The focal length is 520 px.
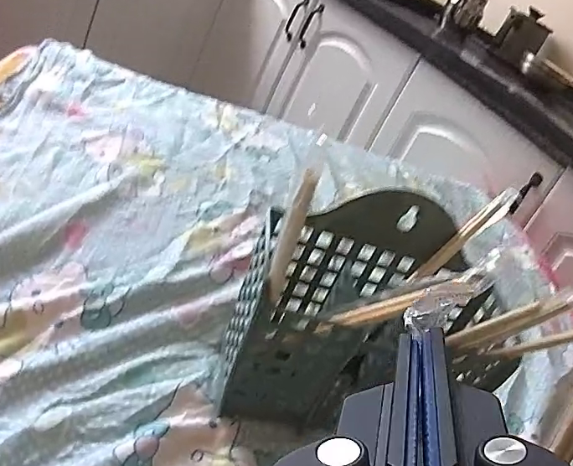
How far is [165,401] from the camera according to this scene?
31.4cm

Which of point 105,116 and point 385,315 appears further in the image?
point 105,116

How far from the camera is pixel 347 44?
3.752ft

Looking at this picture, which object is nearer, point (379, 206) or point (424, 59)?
point (379, 206)

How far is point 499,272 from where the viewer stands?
61.5 cm

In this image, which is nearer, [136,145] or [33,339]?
[33,339]

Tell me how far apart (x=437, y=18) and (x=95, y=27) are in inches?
39.66

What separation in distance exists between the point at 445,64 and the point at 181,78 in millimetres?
1029

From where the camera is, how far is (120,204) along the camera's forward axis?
1.470 ft

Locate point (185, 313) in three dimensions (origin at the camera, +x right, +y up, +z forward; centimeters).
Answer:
(-7.6, -5.9, 37.8)

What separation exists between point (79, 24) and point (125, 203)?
3.843 ft

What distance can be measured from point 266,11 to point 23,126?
1.06m

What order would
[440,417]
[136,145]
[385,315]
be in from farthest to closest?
[136,145] > [385,315] > [440,417]

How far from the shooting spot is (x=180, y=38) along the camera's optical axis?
5.152 ft

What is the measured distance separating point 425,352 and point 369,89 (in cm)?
105.7

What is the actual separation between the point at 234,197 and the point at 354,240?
223 mm

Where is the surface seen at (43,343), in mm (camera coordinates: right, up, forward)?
(-164, -70, 310)

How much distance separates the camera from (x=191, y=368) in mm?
346

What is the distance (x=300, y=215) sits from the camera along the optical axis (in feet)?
0.77

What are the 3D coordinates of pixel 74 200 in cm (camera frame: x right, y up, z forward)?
(-18.6, 2.7, 42.1)

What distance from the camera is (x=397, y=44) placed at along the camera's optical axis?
1026 mm

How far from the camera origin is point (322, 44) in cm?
121.0

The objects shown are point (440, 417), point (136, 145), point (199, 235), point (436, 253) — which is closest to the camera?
point (440, 417)
